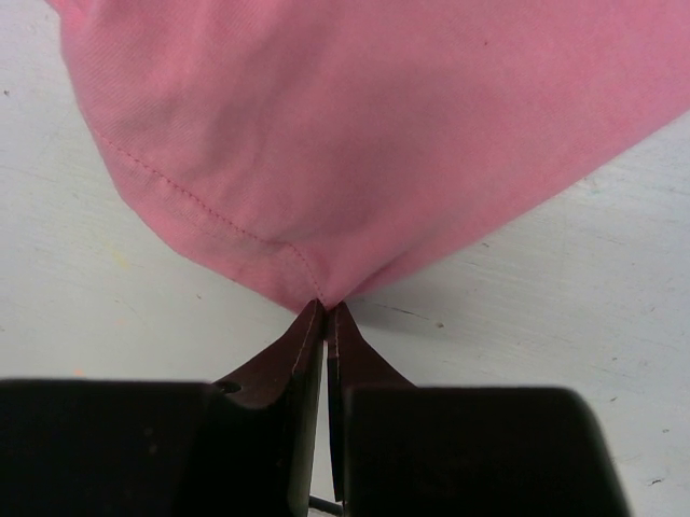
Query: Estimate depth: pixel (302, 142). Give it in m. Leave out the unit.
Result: 0.110
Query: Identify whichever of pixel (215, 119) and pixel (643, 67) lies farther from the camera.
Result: pixel (215, 119)
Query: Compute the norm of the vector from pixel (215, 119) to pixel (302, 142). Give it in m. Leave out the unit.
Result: 0.023
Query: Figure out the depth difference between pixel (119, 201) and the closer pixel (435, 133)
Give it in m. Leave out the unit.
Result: 0.036
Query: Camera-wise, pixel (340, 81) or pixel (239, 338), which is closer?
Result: pixel (340, 81)
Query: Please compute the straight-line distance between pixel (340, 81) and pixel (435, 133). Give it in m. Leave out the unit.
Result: 0.026
